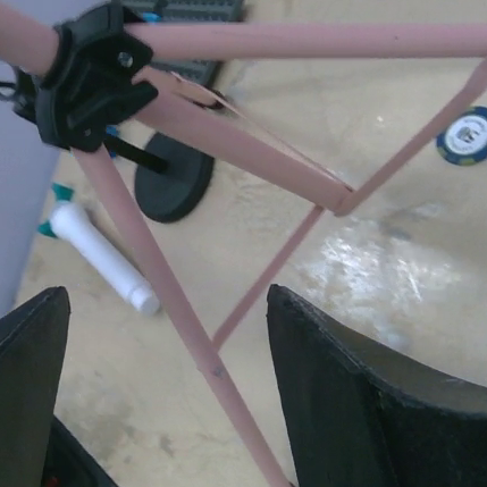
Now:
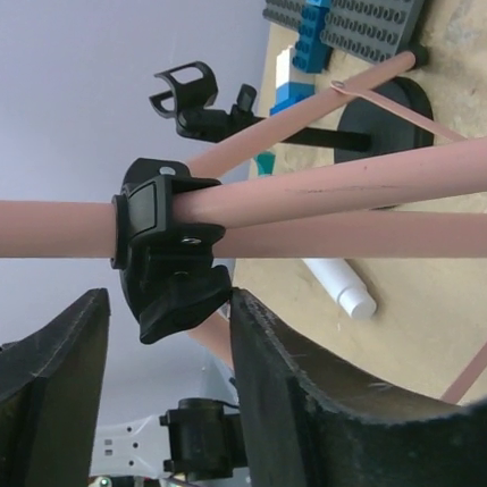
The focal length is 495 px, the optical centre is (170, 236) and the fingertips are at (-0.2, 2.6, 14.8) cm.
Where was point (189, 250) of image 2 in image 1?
[118, 72]
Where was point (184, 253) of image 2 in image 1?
[114, 73]
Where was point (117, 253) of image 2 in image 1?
[50, 72]
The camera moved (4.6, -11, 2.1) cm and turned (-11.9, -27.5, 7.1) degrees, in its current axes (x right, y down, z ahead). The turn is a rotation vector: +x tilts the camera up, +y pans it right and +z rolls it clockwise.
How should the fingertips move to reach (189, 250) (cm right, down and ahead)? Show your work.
In image 1: (118, 72)
Lens distortion: small
Without the rotation = (118, 72) rotated by (11.9, 27.5, -7.1) degrees = (341, -76)
Shift in y = -76 − 250 = -326 px
Pixels from centre = -76 − 236 = -312 px
Depth = (focal length × move down − pixels from centre × move ahead) ÷ shift = (495 × (-11) − (-312) × 2.1) ÷ (-326) = (-5445 − (-655.2)) ÷ (-326) = -4789.8 ÷ (-326) = 14.7 cm
Right of the camera = (x − centre x) × depth ÷ focal length = (189 − 170) × 14.7 ÷ 495 = 0.6 cm
Down from the camera = (y − centre y) × depth ÷ focal length = (250 − 236) × 14.7 ÷ 495 = 0.4 cm
Offset = (right, down, depth) − fingertips = (0.6, 0.4, 14.7) − (-0.2, 2.6, 14.8) = (0.8, -2.2, -0.1) cm
Would closing now pinch that exact spot? no
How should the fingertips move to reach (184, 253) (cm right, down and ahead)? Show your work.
In image 1: (114, 73)
Lens distortion: small
Without the rotation = (114, 73) rotated by (11.9, 27.5, -7.1) degrees = (336, -73)
Shift in y = -73 − 253 = -326 px
Pixels from centre = -73 − 236 = -309 px
Depth = (focal length × move down − pixels from centre × move ahead) ÷ shift = (495 × (-11) − (-309) × 2.1) ÷ (-326) = (-5445 − (-648.9)) ÷ (-326) = -4796.1 ÷ (-326) = 14.7 cm
Right of the camera = (x − centre x) × depth ÷ focal length = (184 − 170) × 14.7 ÷ 495 = 0.4 cm
Down from the camera = (y − centre y) × depth ÷ focal length = (253 − 236) × 14.7 ÷ 495 = 0.5 cm
Offset = (right, down, depth) − fingertips = (0.4, 0.5, 14.7) − (-0.2, 2.6, 14.8) = (0.6, -2.1, -0.1) cm
Would closing now pinch that exact spot? maybe
